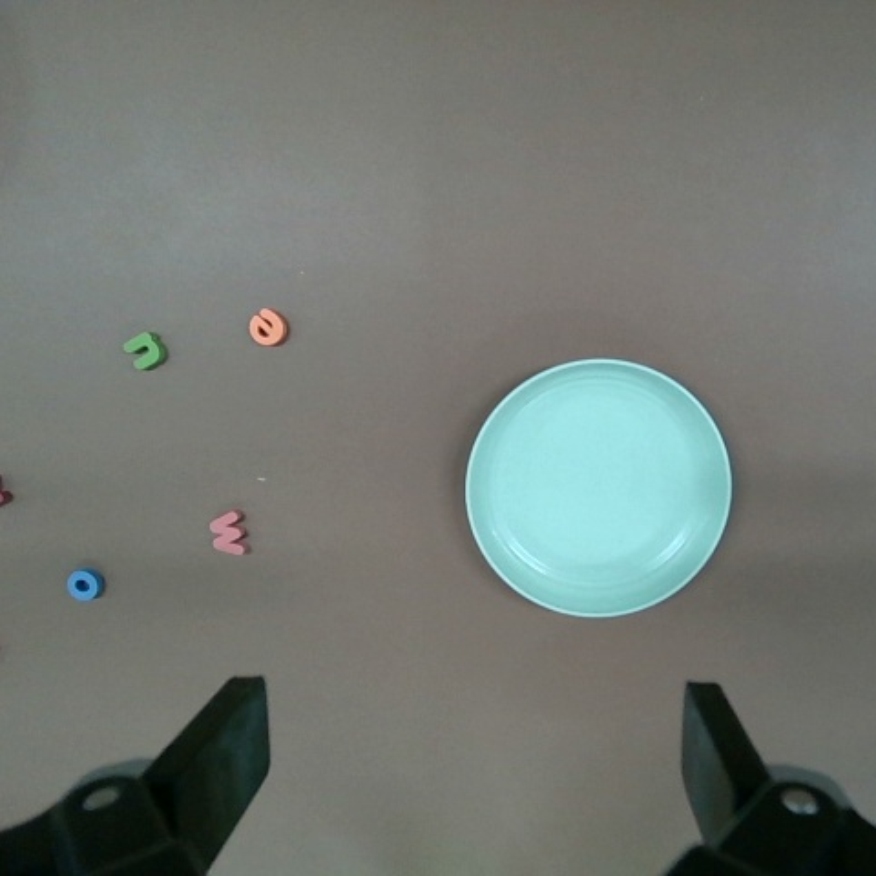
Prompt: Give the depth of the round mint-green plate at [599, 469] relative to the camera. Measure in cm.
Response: 54.5 cm.

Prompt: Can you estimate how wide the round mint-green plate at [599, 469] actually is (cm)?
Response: 19.7 cm.

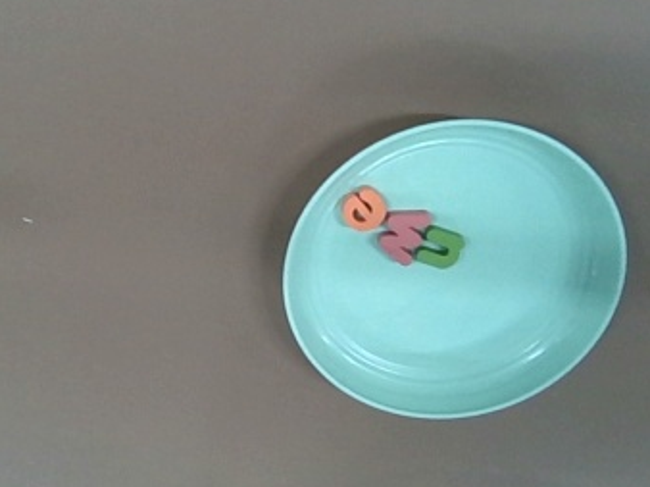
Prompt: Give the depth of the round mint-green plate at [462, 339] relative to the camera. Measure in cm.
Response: 48.1 cm.

